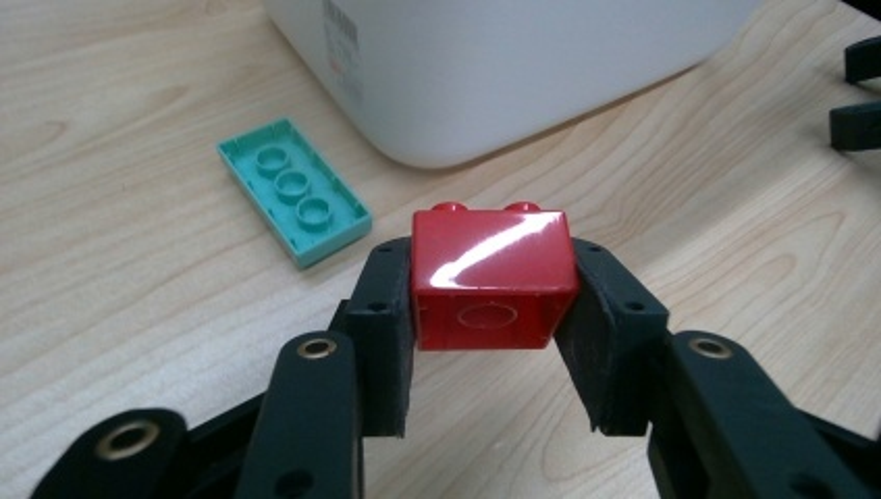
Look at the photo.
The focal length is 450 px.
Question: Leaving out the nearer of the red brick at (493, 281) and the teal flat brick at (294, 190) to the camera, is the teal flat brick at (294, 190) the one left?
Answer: Yes

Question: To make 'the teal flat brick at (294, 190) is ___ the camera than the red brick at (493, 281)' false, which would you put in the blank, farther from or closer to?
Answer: Closer to

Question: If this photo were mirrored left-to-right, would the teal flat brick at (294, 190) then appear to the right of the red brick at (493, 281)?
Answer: Yes

